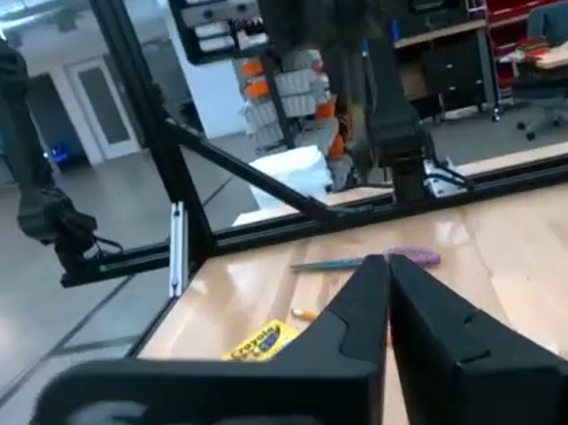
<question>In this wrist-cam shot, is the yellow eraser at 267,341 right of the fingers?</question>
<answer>no</answer>
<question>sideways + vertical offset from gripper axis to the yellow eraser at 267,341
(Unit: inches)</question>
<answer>3.3 inches left / 8.9 inches down</answer>
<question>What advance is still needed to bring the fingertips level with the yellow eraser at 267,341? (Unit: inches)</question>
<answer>9.9 inches</answer>
